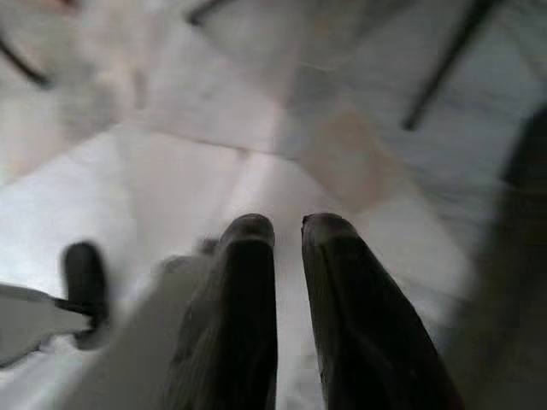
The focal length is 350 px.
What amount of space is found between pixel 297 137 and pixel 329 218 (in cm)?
57.1

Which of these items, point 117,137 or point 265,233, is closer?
point 265,233

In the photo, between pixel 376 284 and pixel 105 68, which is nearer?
pixel 376 284

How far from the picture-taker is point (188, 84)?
63.5 centimetres

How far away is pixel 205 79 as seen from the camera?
636 millimetres

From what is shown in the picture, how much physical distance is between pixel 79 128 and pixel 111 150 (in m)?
0.071

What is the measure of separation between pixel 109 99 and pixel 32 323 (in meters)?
0.389

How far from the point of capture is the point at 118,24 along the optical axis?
0.625 metres

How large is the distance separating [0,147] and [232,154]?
41.9cm

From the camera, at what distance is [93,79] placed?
62.3 centimetres

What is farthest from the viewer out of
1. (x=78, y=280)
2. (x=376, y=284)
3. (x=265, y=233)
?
(x=78, y=280)

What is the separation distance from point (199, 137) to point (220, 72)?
12.6 centimetres

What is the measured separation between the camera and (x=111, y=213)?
2.077 ft

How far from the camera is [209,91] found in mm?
637

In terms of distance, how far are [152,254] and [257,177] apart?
241mm

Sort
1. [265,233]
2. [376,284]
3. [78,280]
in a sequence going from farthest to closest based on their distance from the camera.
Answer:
[78,280] → [265,233] → [376,284]

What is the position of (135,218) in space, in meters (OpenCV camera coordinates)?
(-0.253, 0.032, 0.635)

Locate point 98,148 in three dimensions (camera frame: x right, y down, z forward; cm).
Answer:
(-31.9, -9.7, 63.0)

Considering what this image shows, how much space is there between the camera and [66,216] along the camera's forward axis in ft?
2.069

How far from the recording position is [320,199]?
650mm

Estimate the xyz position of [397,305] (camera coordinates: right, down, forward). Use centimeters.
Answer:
(2.2, 1.8, 6.1)

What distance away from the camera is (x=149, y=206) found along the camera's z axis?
0.635m
